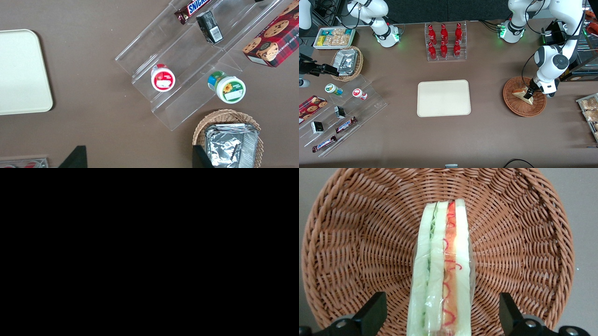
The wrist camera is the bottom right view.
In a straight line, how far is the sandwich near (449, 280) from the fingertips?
My estimate: 0.6 in.
